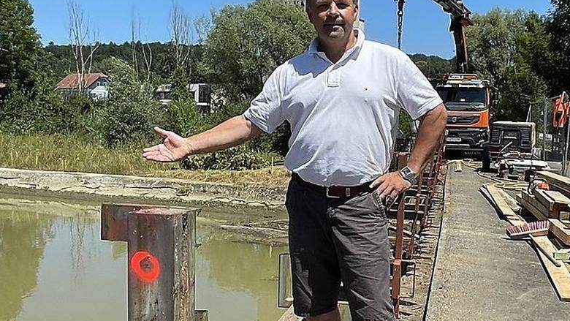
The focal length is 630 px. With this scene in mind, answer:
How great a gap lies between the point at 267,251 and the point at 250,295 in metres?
2.42

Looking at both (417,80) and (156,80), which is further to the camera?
(156,80)

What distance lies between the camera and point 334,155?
2512 millimetres

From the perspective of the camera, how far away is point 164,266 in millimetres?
3244

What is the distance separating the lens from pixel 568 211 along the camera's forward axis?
25.3 ft

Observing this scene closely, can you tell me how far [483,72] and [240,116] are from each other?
4514 cm

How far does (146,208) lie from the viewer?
11.0ft

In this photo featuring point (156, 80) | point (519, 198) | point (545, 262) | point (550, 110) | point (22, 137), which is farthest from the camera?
point (156, 80)

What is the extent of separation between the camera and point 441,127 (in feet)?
8.43

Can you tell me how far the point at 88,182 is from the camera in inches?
636

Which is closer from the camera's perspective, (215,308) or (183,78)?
(215,308)

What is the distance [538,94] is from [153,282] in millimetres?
35111

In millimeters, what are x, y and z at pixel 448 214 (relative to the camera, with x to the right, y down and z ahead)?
(2485, 821, 9483)

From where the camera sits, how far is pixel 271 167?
17.7m

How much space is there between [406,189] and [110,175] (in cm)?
1452

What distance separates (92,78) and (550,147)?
67.0 metres

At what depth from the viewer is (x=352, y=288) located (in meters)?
2.53

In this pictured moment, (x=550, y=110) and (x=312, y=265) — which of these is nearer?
(x=312, y=265)

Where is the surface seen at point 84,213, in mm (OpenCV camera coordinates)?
(-4274, 1148, 13917)

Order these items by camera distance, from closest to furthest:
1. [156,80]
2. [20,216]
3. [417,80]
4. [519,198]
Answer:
[417,80]
[519,198]
[20,216]
[156,80]

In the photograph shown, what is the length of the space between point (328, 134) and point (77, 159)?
1658 centimetres

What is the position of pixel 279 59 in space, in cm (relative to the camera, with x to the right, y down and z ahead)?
(-25, -503, 3196)

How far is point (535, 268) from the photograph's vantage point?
19.8 feet
